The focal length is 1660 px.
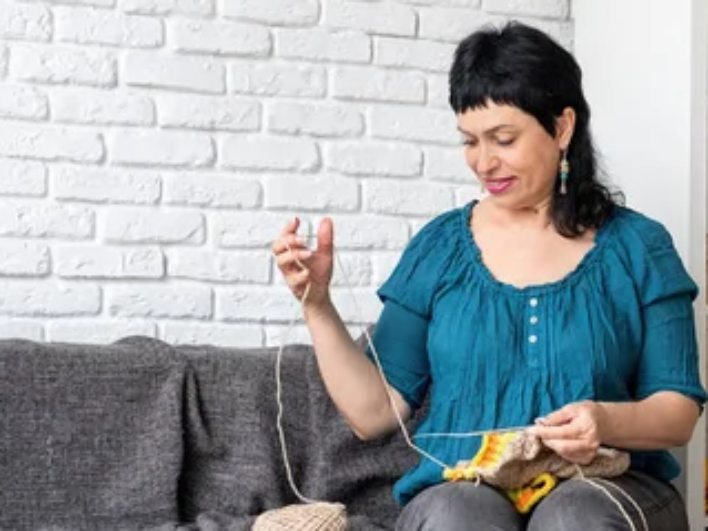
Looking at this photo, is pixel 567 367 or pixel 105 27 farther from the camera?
pixel 105 27

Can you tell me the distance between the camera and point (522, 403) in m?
2.53

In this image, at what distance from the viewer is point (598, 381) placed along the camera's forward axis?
8.34 feet

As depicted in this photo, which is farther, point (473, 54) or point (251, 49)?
point (251, 49)

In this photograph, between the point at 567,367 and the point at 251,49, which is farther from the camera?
the point at 251,49

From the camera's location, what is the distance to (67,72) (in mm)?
3023

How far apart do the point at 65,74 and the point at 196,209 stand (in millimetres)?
347

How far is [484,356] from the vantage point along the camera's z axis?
101 inches

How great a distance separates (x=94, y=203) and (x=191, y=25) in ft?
1.26

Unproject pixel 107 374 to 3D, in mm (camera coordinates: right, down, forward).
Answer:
(-409, 181, 2779)

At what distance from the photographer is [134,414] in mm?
2780

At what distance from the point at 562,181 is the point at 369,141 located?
66 cm

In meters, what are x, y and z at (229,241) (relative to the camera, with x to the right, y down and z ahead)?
(-0.23, -0.05, 3.15)

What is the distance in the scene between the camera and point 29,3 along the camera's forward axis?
2997mm

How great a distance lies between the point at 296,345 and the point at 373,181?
1.51 feet

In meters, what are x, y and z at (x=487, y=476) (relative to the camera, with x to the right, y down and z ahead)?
(0.19, 0.30, 2.37)

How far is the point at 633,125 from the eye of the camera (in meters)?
3.19

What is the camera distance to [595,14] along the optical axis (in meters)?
3.36

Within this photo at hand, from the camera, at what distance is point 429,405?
285cm

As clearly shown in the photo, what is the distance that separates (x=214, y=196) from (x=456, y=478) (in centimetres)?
93

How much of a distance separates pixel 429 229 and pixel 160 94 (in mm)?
641
